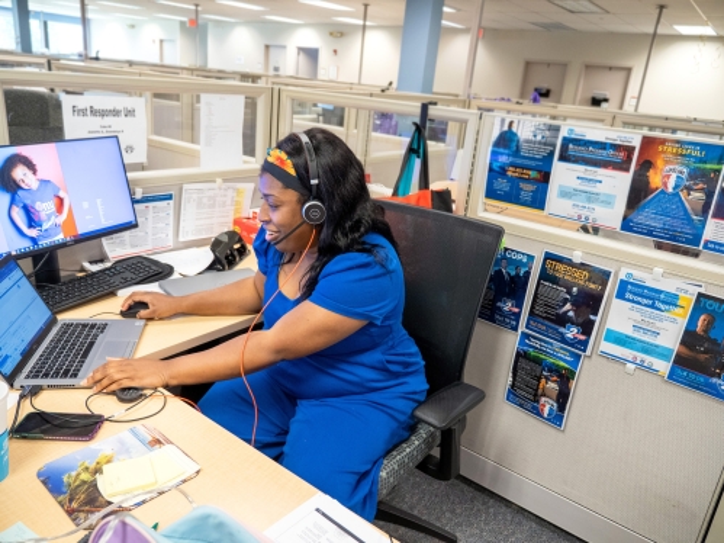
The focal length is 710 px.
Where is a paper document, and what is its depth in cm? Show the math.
Location: (212, 208)
Edges: (179, 225), (253, 188)
Apparent size = sqrt((253 - 179)^2 + (225 - 188)^2) = 83 px
Real size: about 26.7 cm
Depth = focal length * real size / apparent size = 710 * 26.7 / 83 = 228.4 cm
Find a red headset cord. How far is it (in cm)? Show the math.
Location: (250, 334)
Edges: (253, 444), (314, 230)
Apparent size = sqrt((314 - 253)^2 + (444 - 230)^2) = 223 px
Real size: about 51.9 cm
Depth = focal length * real size / apparent size = 710 * 51.9 / 223 = 165.2 cm
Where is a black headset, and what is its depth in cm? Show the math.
Location: (312, 205)
Edges: (303, 132), (315, 224)
Apparent size = sqrt((315 - 303)^2 + (224 - 132)^2) = 93 px
Real size: about 20.1 cm
Depth = focal length * real size / apparent size = 710 * 20.1 / 93 = 153.5 cm
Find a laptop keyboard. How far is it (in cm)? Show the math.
Location: (67, 350)
Edges: (25, 378), (106, 323)
Apparent size = sqrt((106 - 25)^2 + (378 - 323)^2) = 98 px
Real size: about 21.5 cm
Depth = focal length * real size / apparent size = 710 * 21.5 / 98 = 155.8 cm
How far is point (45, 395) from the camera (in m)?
1.429
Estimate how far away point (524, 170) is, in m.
1.916
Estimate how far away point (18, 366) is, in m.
1.432
